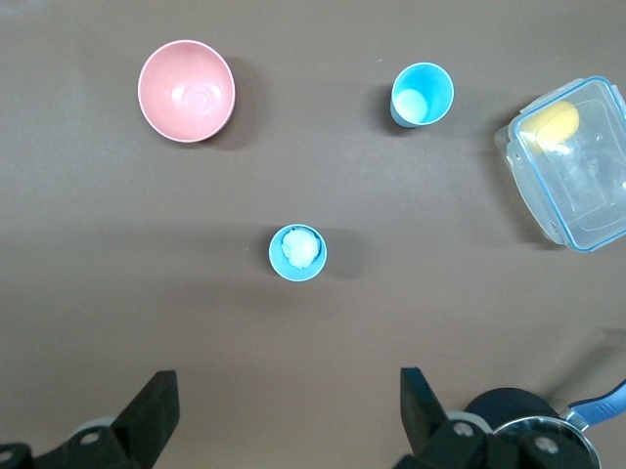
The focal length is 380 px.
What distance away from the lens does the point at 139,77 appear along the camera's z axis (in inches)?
22.07

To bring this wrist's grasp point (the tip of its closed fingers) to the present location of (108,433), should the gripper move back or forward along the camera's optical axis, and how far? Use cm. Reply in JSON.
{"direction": "back", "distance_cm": 5.7}

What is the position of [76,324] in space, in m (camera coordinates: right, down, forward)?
(-0.388, 0.145, 0.610)

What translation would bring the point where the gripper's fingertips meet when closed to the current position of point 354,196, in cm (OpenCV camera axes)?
(6.9, -11.8, 40.4)

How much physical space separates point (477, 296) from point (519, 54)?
0.358 meters

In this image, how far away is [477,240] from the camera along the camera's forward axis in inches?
22.35

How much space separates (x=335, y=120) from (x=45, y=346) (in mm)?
592

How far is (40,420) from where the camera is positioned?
24.87 inches

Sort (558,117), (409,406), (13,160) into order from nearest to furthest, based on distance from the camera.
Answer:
(409,406) → (558,117) → (13,160)

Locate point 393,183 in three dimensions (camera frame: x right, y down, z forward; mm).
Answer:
(116, -79, 563)

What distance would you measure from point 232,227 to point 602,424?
25.75 inches

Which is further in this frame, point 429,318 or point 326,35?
point 429,318

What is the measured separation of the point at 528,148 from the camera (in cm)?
47.7

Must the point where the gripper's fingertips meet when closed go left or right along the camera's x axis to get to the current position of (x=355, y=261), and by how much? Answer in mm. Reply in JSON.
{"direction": "right", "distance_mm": 72}

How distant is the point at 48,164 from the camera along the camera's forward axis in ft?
1.906

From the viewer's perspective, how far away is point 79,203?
23.07 inches

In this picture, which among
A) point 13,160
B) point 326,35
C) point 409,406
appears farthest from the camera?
point 13,160

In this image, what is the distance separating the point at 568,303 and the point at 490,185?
22.0 centimetres

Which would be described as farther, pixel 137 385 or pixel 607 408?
pixel 137 385

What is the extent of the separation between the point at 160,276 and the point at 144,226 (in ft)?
0.269

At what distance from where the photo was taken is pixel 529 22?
1.735 feet

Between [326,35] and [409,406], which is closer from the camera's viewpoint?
[409,406]

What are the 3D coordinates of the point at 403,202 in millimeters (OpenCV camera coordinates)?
(132, -50, 566)

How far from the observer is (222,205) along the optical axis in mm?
577

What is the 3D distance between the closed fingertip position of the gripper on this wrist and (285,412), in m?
0.504

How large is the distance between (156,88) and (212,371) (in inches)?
17.27

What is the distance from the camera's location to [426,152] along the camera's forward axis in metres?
0.556
